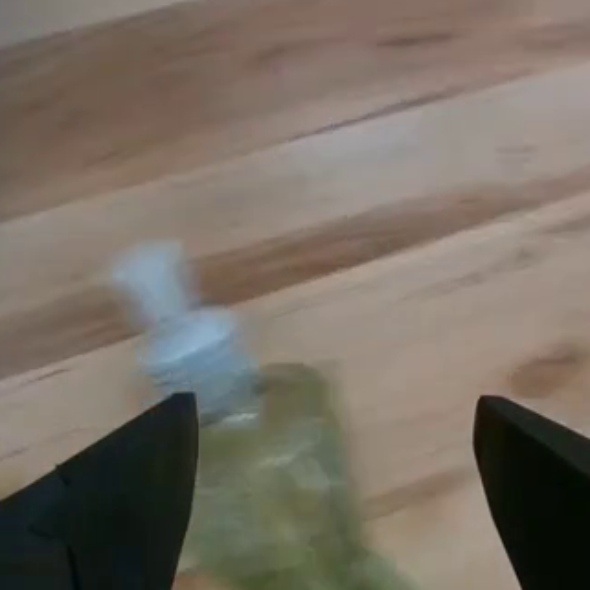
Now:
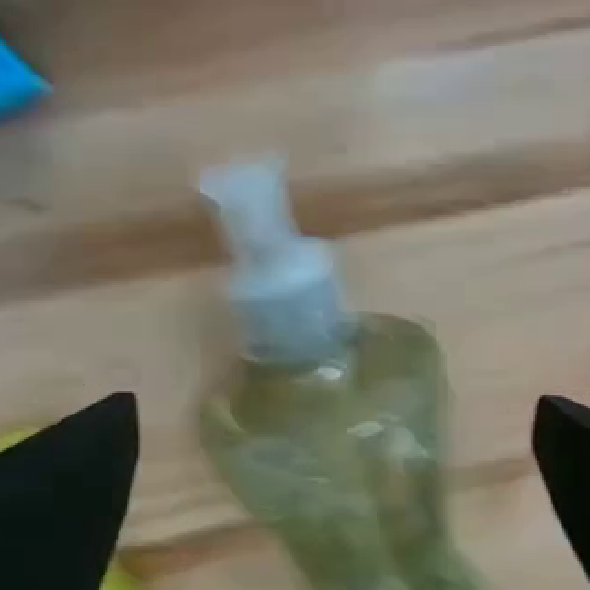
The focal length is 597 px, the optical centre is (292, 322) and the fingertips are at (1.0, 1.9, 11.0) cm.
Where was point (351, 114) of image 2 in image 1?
[243, 194]
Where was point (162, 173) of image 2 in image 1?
[82, 262]
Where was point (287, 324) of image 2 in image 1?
[194, 382]
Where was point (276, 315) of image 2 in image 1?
[185, 375]
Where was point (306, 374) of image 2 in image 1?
[219, 424]
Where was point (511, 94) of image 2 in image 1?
[379, 163]
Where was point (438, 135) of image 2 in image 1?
[321, 203]
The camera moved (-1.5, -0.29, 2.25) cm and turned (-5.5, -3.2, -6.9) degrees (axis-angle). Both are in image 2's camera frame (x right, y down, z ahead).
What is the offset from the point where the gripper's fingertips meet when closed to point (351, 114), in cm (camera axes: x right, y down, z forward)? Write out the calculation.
Match in image 1: (243, 194)
Lens distortion: small
Without the rotation = (243, 194) rotated by (5.5, 3.2, 6.9) degrees = (295, 130)
Shift in x = 295 - 351 = -56 px
Pixels from centre = 295 - 292 = 3 px
Depth = (focal length * move right - pixels from centre * move ahead) / shift = (597 * (-1.5) - 3 * 2.25) / (-56) = (-895.5 - 6.75) / (-56) = -902.25 / (-56) = 16.1 cm
Right of the camera = (x - centre x) * depth / focal length = (351 - 292) * 16.1 / 597 = 1.6 cm
Down from the camera = (y - centre y) * depth / focal length = (114 - 322) * 16.1 / 597 = -5.6 cm
From the fingertips = (right, down, depth) - fingertips = (1.6, -5.6, 16.1) - (1.0, 1.9, 11.0) = (0.6, -7.5, 5.1) cm
Between the fingers? no
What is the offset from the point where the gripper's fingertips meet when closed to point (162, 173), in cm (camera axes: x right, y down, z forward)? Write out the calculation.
Match in image 1: (82, 262)
Lens distortion: small
Without the rotation = (82, 262) rotated by (5.5, 3.2, 6.9) degrees = (128, 182)
Shift in x = 128 - 162 = -34 px
Pixels from centre = 128 - 292 = -164 px
Depth = (focal length * move right - pixels from centre * move ahead) / shift = (597 * (-1.5) - (-164) * 2.25) / (-34) = (-895.5 - (-369)) / (-34) = -526.5 / (-34) = 15.5 cm
Right of the camera = (x - centre x) * depth / focal length = (162 - 292) * 15.5 / 597 = -3.4 cm
Down from the camera = (y - centre y) * depth / focal length = (173 - 322) * 15.5 / 597 = -3.9 cm
From the fingertips = (right, down, depth) - fingertips = (-3.4, -3.9, 15.5) - (1.0, 1.9, 11.0) = (-4.4, -5.8, 4.5) cm
Between the fingers? no
